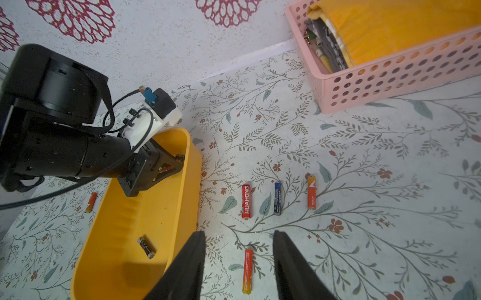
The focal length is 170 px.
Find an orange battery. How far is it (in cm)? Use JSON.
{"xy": [311, 179], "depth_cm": 23.8}
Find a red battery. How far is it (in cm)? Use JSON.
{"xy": [246, 188], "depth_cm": 26.3}
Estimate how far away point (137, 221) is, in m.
0.317
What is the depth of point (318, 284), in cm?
6.1
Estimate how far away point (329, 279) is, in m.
0.187
